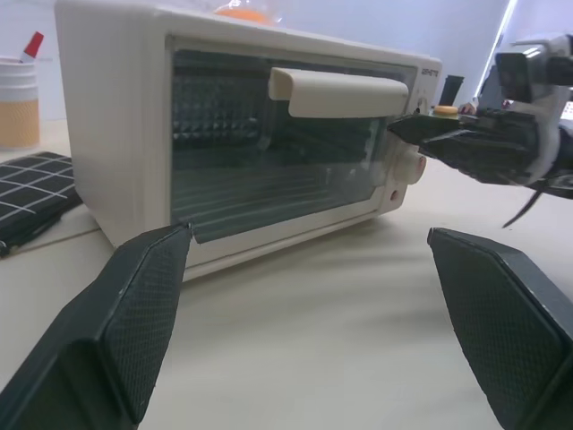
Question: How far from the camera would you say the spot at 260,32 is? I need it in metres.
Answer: I'd say 0.198 metres.

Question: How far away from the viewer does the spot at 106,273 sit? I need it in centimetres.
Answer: About 6.7 centimetres.

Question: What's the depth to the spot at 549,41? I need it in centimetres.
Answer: Its depth is about 25.2 centimetres.

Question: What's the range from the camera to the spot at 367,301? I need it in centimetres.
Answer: The camera is 27.4 centimetres from the spot at 367,301.

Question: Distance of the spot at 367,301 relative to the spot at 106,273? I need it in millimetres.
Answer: Looks like 235 millimetres.

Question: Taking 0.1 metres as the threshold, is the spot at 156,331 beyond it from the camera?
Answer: No.

